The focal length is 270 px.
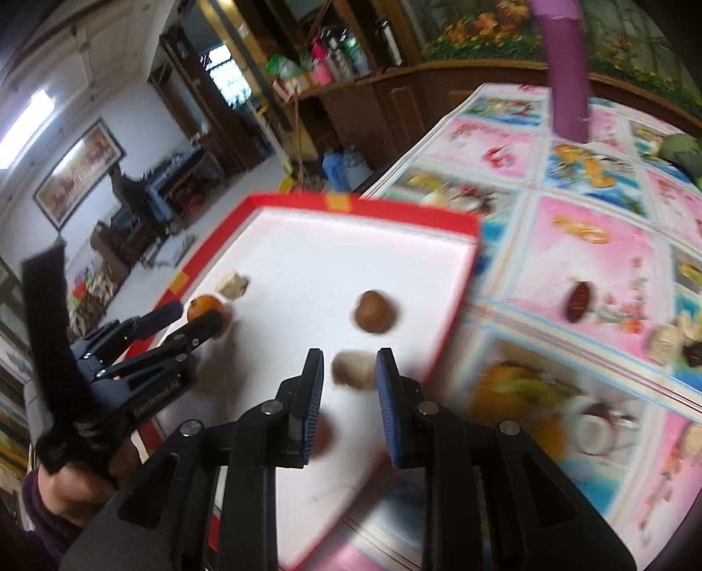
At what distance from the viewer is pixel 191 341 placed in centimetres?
15.8

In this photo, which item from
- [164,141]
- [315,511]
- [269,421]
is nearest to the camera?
[269,421]

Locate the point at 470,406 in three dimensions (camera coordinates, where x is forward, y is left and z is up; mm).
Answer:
(126, -67, -64)

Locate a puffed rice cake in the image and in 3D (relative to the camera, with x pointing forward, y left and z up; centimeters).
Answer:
(233, 284), at (22.2, 10.0, 0.4)

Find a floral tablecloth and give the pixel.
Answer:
(592, 263)

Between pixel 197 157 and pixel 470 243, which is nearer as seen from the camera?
pixel 470 243

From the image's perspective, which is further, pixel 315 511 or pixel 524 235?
pixel 524 235

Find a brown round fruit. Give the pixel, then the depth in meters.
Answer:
[374, 312], 0.154 meters

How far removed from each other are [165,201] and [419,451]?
142.58 inches

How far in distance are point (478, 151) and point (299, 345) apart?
28.5 centimetres

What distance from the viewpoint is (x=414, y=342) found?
0.156 metres

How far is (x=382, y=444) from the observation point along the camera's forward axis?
4.99 inches

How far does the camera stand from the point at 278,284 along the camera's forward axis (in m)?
0.223

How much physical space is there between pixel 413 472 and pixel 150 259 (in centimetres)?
385.8

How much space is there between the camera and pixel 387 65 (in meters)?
1.091

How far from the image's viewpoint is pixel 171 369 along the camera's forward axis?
11.9cm

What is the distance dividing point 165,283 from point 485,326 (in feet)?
9.216

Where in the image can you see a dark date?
[579,301]

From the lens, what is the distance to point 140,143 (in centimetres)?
307.6

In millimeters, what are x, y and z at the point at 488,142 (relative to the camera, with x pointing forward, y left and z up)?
(268, -176, 184)

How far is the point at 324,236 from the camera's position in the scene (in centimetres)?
24.0

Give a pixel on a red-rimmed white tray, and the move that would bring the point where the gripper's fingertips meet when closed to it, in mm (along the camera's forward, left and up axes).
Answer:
(407, 211), offset (65, -44, 96)

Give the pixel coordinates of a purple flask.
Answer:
(565, 66)
